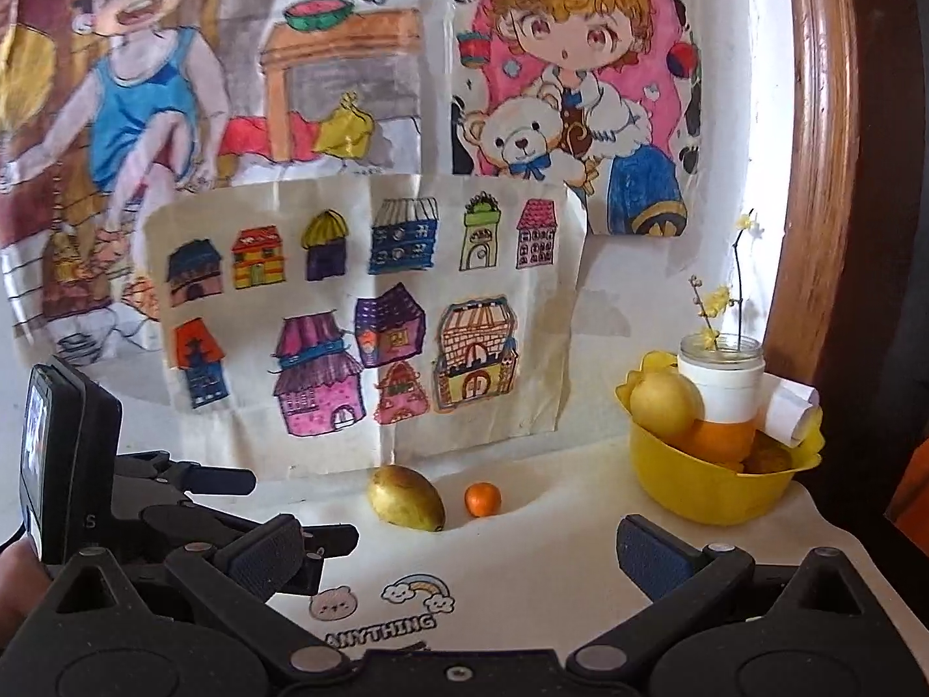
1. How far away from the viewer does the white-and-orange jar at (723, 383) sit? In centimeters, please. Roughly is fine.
It's about 36 centimeters away.
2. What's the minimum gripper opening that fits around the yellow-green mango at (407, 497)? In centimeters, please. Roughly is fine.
7 centimeters
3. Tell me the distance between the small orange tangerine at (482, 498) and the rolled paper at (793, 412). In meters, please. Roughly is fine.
roughly 0.30 meters
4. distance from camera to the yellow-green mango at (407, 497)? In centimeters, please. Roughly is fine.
The depth is 40 centimeters.
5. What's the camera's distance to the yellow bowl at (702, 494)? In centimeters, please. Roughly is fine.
I'd estimate 37 centimeters.
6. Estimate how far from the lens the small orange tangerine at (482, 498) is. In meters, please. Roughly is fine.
About 0.43 meters from the camera.
